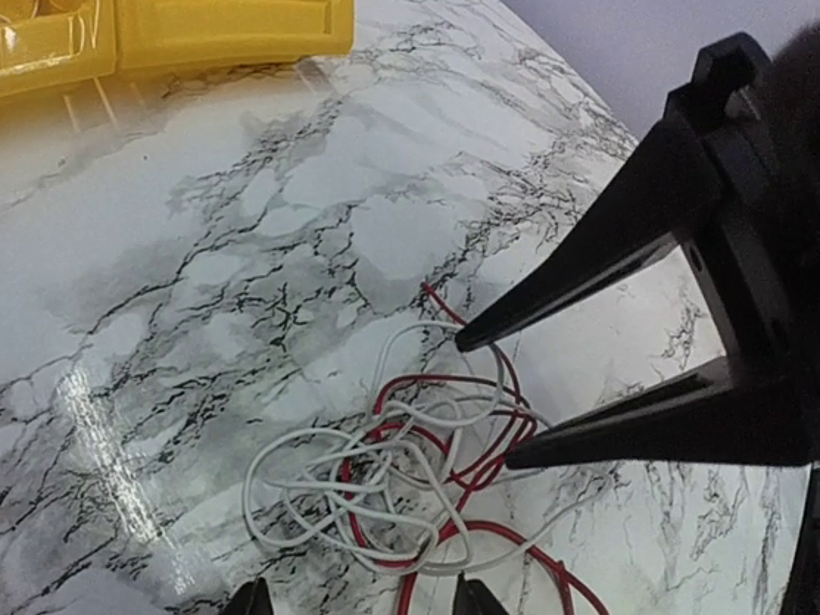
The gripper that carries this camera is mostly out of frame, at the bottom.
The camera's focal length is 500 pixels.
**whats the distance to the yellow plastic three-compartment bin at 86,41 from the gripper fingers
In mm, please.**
201

